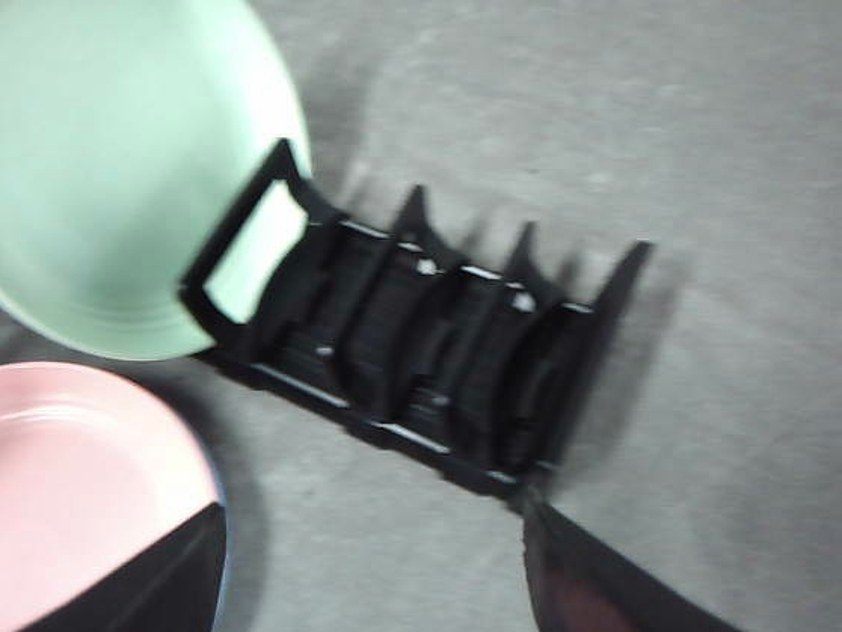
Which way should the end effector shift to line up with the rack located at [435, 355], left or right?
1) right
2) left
1) right
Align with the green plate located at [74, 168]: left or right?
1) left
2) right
1) left
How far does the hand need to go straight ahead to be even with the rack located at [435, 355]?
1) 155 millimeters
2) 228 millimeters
2) 228 millimeters
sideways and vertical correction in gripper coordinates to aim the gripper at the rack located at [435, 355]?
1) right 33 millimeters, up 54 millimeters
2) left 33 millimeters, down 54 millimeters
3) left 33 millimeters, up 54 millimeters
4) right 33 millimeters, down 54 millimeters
4) right 33 millimeters, down 54 millimeters
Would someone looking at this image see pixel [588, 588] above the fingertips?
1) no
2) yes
1) no
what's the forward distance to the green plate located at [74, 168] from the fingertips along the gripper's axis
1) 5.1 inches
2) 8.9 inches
2) 8.9 inches
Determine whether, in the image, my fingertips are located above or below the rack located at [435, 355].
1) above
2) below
2) below
